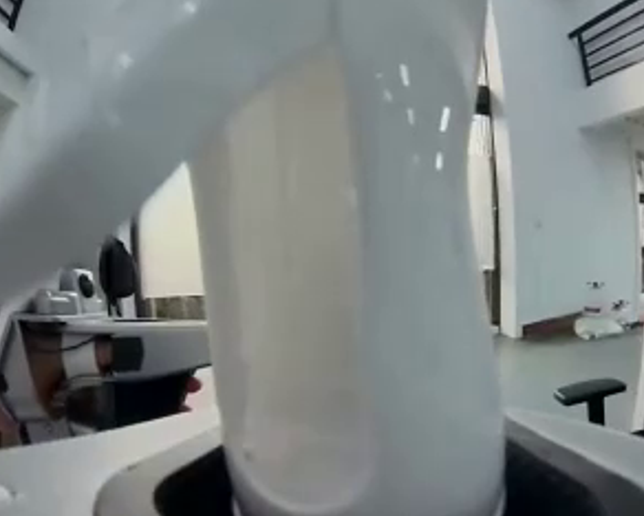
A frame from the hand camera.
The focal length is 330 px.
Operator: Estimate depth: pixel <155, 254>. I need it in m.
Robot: 2.77 m
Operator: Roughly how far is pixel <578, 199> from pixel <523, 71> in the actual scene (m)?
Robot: 1.55 m
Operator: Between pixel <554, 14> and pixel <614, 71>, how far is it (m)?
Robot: 1.08 m
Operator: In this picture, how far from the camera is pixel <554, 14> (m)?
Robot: 2.81 m
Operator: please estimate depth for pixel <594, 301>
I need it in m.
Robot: 3.06 m
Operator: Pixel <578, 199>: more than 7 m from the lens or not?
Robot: no
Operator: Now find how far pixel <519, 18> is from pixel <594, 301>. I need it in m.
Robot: 3.39 m
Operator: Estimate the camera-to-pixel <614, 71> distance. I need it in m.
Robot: 2.44 m
